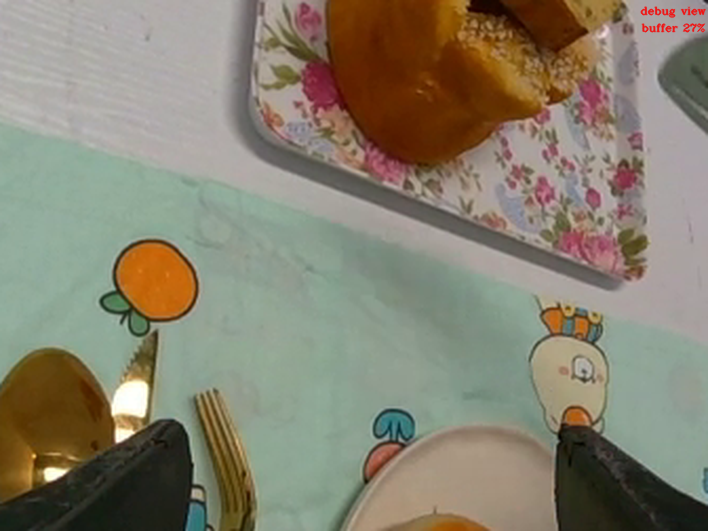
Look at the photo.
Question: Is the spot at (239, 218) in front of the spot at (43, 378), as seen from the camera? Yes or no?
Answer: no

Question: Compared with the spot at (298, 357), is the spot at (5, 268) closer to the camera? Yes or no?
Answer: yes

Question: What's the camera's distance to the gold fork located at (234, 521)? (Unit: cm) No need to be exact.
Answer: 32

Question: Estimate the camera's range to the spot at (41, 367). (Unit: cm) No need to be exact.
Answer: 30

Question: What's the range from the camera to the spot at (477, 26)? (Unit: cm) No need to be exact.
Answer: 38

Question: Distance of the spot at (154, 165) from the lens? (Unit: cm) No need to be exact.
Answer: 35

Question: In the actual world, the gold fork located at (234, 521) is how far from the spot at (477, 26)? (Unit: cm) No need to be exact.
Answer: 24

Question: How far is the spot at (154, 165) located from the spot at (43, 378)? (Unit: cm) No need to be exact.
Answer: 10

